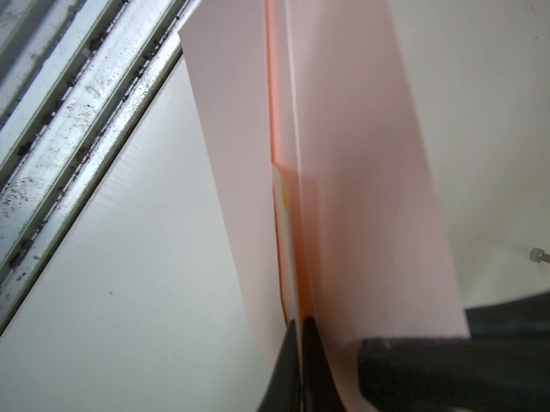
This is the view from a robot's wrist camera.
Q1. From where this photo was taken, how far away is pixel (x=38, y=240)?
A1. 0.201 m

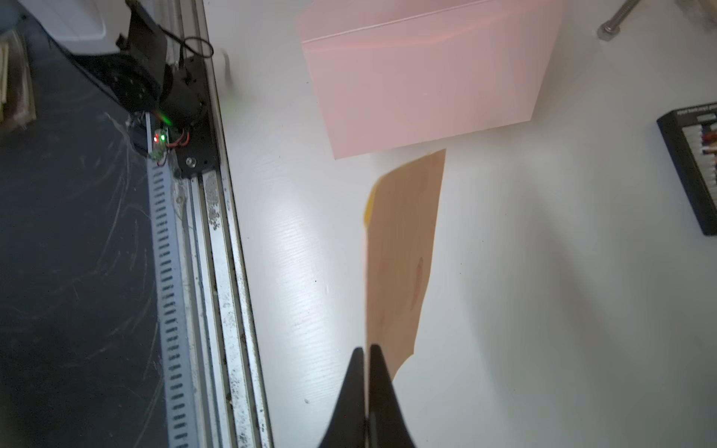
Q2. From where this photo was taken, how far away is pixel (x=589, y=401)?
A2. 0.268 m

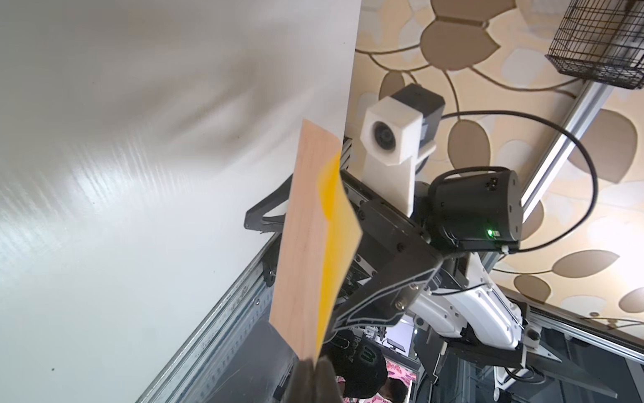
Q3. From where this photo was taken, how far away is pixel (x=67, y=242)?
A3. 0.160 m

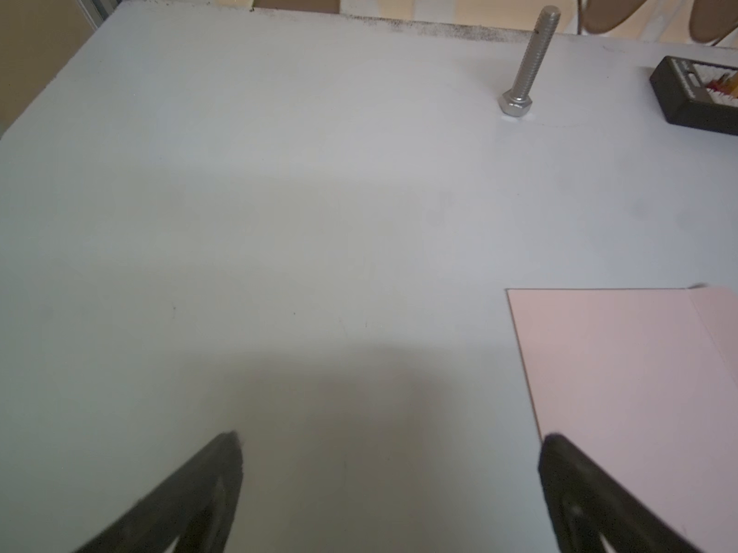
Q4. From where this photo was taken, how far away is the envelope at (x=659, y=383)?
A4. 0.144 m

